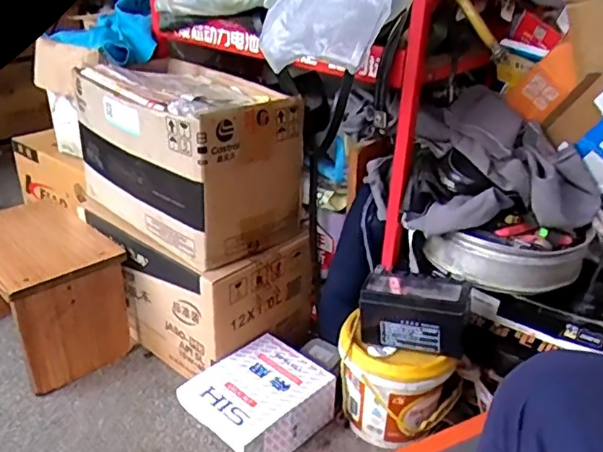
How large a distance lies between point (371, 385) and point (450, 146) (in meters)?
0.383

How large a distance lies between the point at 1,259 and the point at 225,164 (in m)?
0.416

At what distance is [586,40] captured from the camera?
2.476 ft

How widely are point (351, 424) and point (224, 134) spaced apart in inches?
19.45

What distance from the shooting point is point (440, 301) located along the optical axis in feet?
2.638

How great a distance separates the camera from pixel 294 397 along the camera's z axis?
2.827ft

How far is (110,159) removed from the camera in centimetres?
97.0

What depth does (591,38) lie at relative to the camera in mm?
744

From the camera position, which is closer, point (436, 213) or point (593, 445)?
point (593, 445)

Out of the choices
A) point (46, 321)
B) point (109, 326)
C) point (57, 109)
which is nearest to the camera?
point (46, 321)

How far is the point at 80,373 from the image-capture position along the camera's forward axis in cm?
100.1

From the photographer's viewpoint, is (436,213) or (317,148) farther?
(317,148)

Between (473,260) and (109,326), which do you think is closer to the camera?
(473,260)

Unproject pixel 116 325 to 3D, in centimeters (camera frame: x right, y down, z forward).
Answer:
(-33.2, 17.8, 103.1)

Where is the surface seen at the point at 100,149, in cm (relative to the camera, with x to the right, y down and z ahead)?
(-34.6, -13.1, 99.2)

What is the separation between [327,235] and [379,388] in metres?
0.302

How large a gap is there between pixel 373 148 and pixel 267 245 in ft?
0.765

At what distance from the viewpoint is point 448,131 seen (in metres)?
0.903

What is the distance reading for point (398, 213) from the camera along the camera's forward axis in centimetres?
87.7

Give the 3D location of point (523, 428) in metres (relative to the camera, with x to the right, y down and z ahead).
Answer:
(0.147, 0.135, 0.383)

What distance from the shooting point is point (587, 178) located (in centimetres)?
88.6

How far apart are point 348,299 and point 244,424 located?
0.270m

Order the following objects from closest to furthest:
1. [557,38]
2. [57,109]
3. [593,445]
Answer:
[593,445]
[557,38]
[57,109]
